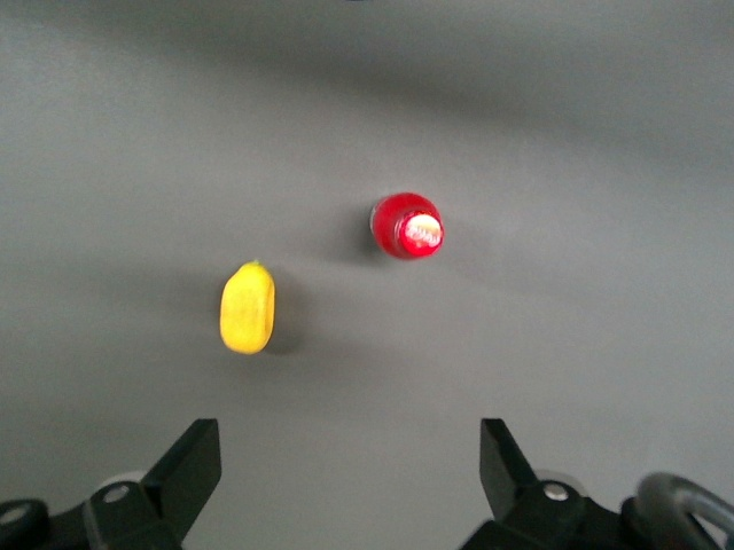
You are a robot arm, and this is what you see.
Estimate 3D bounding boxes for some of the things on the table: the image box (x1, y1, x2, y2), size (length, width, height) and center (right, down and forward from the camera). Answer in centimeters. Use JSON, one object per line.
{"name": "yellow mango", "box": [220, 261, 275, 354], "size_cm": [8.2, 4.4, 4.9], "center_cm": [-10.7, 2.8, 41.5]}

